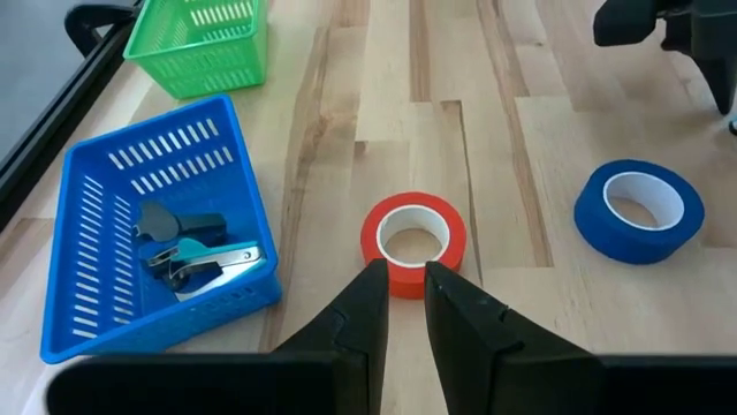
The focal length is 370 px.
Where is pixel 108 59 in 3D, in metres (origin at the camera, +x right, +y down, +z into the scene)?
(-0.280, -0.162, 0.393)

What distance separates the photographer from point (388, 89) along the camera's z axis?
33.3 centimetres

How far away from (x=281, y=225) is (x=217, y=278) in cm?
5.8

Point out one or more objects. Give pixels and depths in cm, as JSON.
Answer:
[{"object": "red tape roll", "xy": [413, 241], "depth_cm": 24.4}, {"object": "blue tape roll", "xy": [636, 208], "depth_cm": 23.9}]

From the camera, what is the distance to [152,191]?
0.285 meters

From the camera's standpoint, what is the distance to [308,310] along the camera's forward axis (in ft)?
0.741

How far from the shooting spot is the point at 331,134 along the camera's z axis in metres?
0.309

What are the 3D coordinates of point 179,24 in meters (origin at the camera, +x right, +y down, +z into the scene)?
(-0.208, -0.201, 0.398)

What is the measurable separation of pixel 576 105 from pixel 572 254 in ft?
0.448

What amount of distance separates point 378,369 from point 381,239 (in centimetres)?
14.8

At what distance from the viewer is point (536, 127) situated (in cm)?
28.8

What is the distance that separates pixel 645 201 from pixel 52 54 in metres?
2.909

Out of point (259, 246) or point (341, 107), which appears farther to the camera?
point (341, 107)

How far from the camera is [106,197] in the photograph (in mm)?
257

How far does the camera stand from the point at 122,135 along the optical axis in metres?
0.252

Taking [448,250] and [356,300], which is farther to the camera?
[448,250]

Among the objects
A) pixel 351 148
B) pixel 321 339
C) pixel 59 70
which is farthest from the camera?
pixel 59 70

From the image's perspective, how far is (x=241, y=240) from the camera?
0.258m
